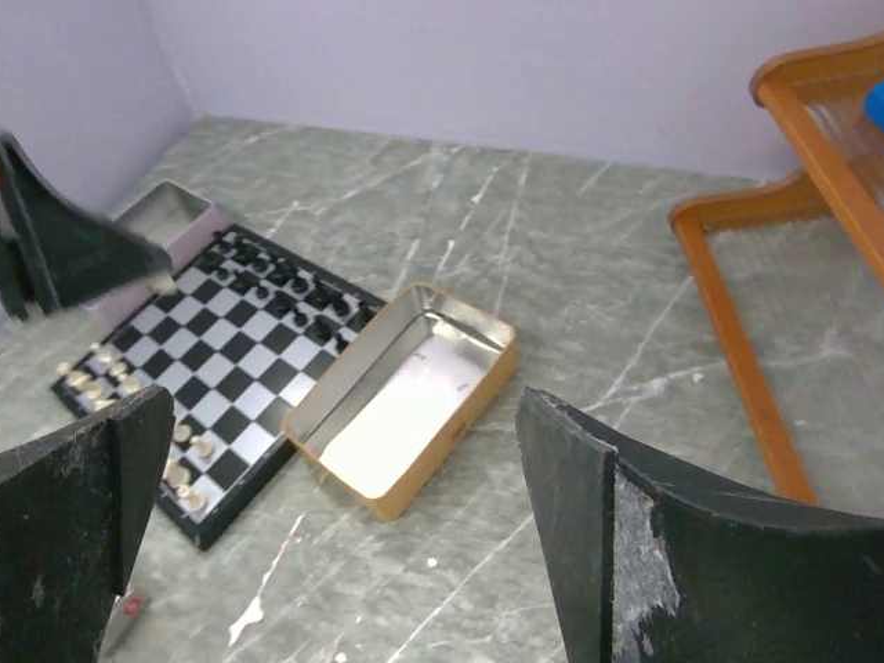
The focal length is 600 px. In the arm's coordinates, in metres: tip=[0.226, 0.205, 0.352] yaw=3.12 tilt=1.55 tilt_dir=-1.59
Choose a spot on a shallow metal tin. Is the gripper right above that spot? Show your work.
Shallow metal tin: at (377, 424)
Where the gripper would land: below the picture
Gap right in the picture ≈ -0.066 m
Gap up in the picture ≈ 0.193 m
Picture right, in the arm's axes = (cos(yaw), sin(yaw)) = (cos(3.12), sin(3.12)) = (-1.000, 0.022)
Picture up, in the arm's axes = (-sin(yaw), cos(yaw)) = (-0.022, -1.000)
Move = gap right × picture right + gap up × picture up = -0.066 × (-1.000, 0.022) + 0.193 × (-0.022, -1.000) = (0.062, -0.194) m
Target = tip + move = (0.226, 0.205) + (0.062, -0.194) = (0.288, 0.011) m
Length of the move = √(0.062² + (-0.194)²) = 0.204 m
Lined up (within 0.02 m)? 0.204 ≥ 0.02, so no
